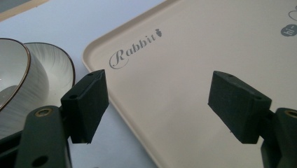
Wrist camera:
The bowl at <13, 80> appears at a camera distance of 0.174 meters.
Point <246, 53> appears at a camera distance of 0.208 meters.
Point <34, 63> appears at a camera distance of 0.145 meters.
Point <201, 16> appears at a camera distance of 0.261 meters.
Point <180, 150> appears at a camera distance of 0.151 meters.
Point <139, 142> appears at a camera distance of 0.161 meters.
